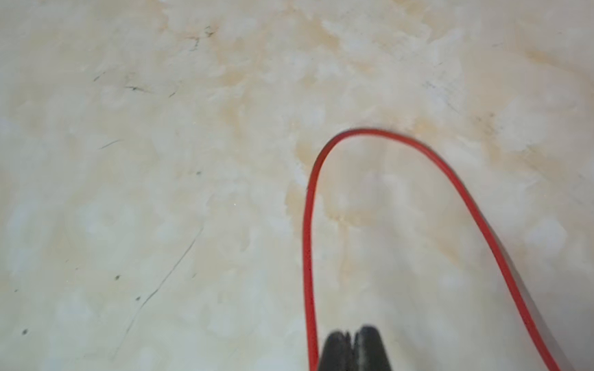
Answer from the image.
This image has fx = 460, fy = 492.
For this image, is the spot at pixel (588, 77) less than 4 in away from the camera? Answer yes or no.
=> No.
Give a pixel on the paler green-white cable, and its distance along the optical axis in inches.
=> No paler green-white cable visible.
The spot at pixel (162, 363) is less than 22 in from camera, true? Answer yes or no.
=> Yes.
